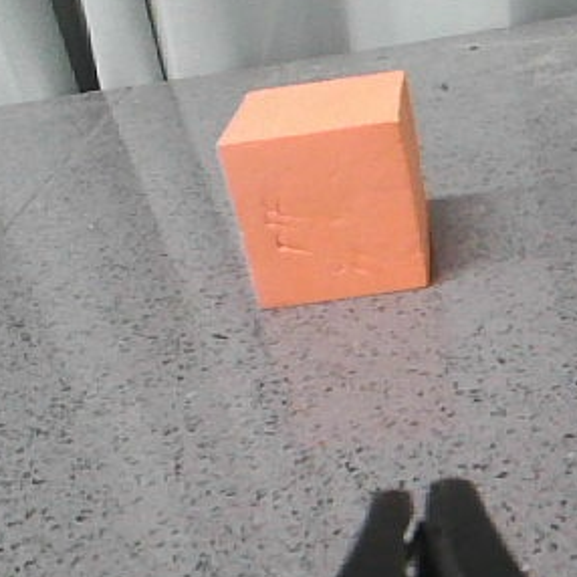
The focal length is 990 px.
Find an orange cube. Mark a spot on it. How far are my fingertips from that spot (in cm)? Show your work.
Where the fingertips would meet: at (444, 562), depth ≈ 11.7 cm
Orange cube: at (331, 188), depth ≈ 32.3 cm
Forward = object depth - fingertip depth = 32.3 - 11.7 = 20.6 cm
Right of the fingertips ≈ -3.1 cm
Down from the fingertips ≈ -6.5 cm
Total distance = √(forward² + right² + down²) = √(20.6² + (-3.1)² + (-6.5)²) = 21.8 cm
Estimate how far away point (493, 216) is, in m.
0.38
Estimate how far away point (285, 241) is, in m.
0.33
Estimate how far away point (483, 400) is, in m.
0.28
